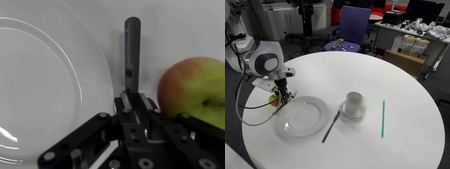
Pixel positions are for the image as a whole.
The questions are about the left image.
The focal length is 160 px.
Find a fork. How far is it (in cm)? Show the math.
Location: (132, 49)
Opposite edges: (132, 16), (132, 93)
Size in pixels = 93 − 16 = 77 px
Physical size ≈ 7.7 cm
Depth = focal length × physical size / size in pixels = 160 × 7.7 / 77 = 16.0 cm
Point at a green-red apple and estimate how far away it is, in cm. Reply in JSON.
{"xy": [199, 86], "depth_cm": 12.3}
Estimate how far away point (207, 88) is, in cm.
12.1
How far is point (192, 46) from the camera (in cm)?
17.5
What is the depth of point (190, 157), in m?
0.072
